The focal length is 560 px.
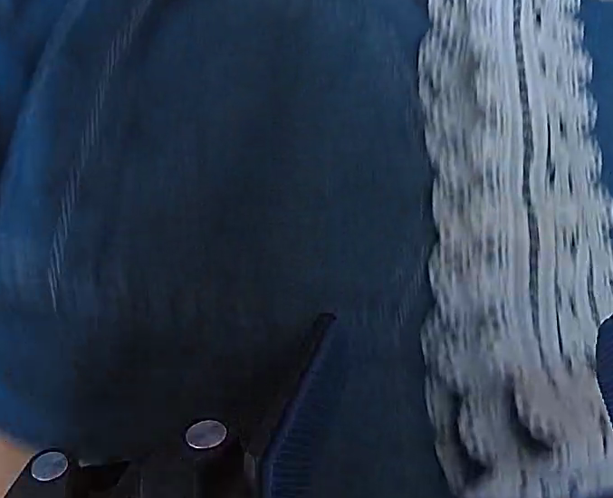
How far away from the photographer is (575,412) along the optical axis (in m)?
0.149

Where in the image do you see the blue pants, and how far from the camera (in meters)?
(180, 158), 0.110 meters

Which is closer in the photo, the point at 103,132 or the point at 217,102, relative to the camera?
the point at 103,132

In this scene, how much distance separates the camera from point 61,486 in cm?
7.3

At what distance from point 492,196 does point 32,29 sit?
4.92 inches

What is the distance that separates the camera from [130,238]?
0.100m

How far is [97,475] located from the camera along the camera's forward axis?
0.081 metres

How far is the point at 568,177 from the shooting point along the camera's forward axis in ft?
0.543

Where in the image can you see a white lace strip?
[516,178]

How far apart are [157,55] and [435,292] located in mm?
91

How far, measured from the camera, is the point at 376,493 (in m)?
0.131

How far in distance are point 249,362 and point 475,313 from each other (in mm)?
66

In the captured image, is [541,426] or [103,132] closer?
[103,132]

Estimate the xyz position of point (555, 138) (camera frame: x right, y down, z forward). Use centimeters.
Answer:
(8.0, -3.6, 16.5)

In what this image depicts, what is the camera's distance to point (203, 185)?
0.113 meters

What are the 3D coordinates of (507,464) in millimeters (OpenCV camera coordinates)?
(52, 62, 141)

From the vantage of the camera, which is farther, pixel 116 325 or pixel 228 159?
pixel 228 159

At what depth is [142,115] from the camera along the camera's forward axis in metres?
0.106

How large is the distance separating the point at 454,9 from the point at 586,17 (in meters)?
0.077
